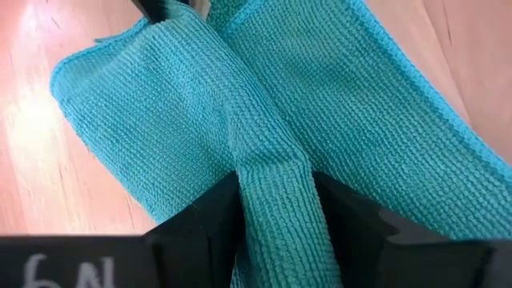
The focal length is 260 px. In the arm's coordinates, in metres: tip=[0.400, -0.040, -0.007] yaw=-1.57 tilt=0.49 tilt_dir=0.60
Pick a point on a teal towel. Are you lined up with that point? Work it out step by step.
Teal towel: pixel (278, 96)
Going straight down, the gripper lands at: (279, 189)
Gap right in the picture ≈ -0.001 m
Gap up in the picture ≈ 0.039 m
Picture right, in the arm's axes = (cos(yaw), sin(yaw)) = (cos(-1.57), sin(-1.57)) = (0.001, -1.000)
Picture up, in the arm's axes = (-sin(yaw), cos(yaw)) = (1.000, 0.001)
Move = gap right * picture right + gap up * picture up = -0.001 * (0.001, -1.000) + 0.039 * (1.000, 0.001) = (0.039, 0.001) m
Goal = tip + move = (0.400, -0.040) + (0.039, 0.001) = (0.439, -0.039) m
Length of the move = sqrt(0.039^2 + 0.001^2) = 0.039 m
Lined up (within 0.02 m)? 0.039 >= 0.02, so no
